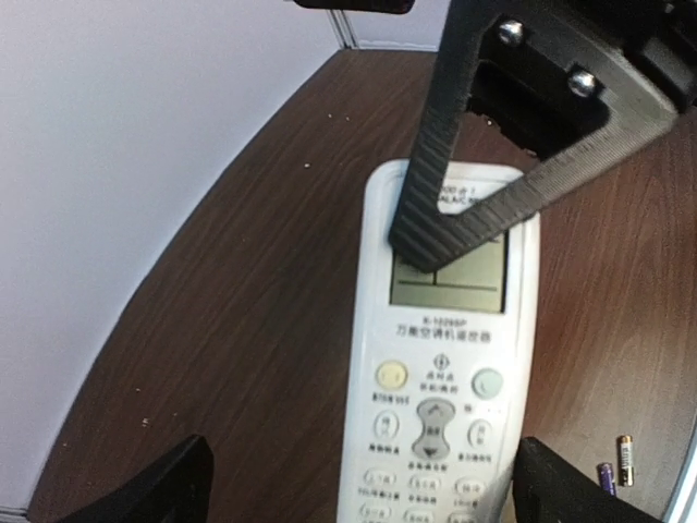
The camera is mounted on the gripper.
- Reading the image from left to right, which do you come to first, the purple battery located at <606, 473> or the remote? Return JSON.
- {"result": "the remote"}
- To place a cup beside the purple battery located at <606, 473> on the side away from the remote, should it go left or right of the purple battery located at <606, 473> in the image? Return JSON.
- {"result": "right"}
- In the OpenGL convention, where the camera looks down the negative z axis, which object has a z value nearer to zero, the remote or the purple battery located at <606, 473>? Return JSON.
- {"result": "the remote"}
